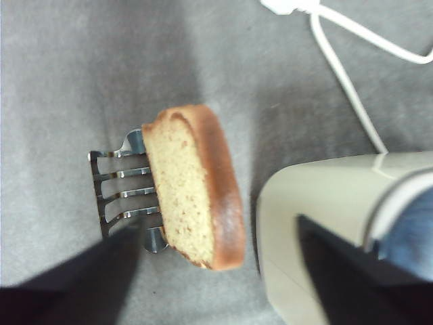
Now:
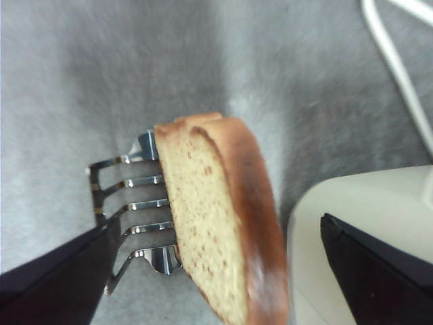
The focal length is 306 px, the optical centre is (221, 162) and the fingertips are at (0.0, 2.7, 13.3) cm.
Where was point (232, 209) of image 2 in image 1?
[201, 166]
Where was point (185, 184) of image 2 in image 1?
[168, 165]
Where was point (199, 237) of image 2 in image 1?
[180, 206]
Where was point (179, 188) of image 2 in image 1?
[163, 171]
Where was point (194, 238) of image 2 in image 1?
[176, 209]
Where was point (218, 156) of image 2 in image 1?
[190, 129]
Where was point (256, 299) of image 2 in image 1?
[219, 227]
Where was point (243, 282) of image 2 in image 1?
[211, 218]
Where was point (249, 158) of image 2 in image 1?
[212, 130]
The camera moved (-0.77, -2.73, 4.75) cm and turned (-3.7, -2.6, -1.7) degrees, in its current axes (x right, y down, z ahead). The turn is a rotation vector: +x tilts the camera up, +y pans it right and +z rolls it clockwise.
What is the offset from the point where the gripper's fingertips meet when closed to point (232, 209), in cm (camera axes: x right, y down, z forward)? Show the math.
Same point in image 1: (201, 166)
Lens distortion: small
Corrected for the turn = (201, 166) rotated by (3.7, 2.6, 1.7) degrees = (215, 146)
Shift in y = 146 - 209 = -63 px
Pixels from centre = 146 - 162 = -16 px
Depth = (focal length * move down - pixels from centre * move ahead) / shift = (306 * (-2.73) - (-16) * 4.75) / (-63) = (-835.38 - (-76)) / (-63) = -759.38 / (-63) = 12.1 cm
Right of the camera = (x - centre x) * depth / focal length = (232 - 221) * 12.1 / 306 = 0.4 cm
Down from the camera = (y - centre y) * depth / focal length = (209 - 162) * 12.1 / 306 = 1.9 cm
Offset = (right, down, depth) - fingertips = (0.4, 1.9, 12.1) - (0.0, 2.7, 13.3) = (0.4, -0.8, -1.2) cm
Between the fingers? maybe
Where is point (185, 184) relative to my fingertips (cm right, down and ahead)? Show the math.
Same point in image 1: (168, 165)
Lens distortion: small
Corrected for the turn = (168, 165) rotated by (3.7, 2.6, 1.7) degrees = (182, 144)
Shift in y = 144 - 184 = -40 px
Pixels from centre = 144 - 162 = -18 px
Depth = (focal length * move down - pixels from centre * move ahead) / shift = (306 * (-2.73) - (-18) * 4.75) / (-40) = (-835.38 - (-85.5)) / (-40) = -749.88 / (-40) = 18.7 cm
Right of the camera = (x - centre x) * depth / focal length = (185 - 221) * 18.7 / 306 = -2.2 cm
Down from the camera = (y - centre y) * depth / focal length = (184 - 162) * 18.7 / 306 = 1.3 cm
Offset = (right, down, depth) - fingertips = (-2.2, 1.3, 18.7) - (0.0, 2.7, 13.3) = (-2.2, -1.4, 5.4) cm
Between the fingers? no
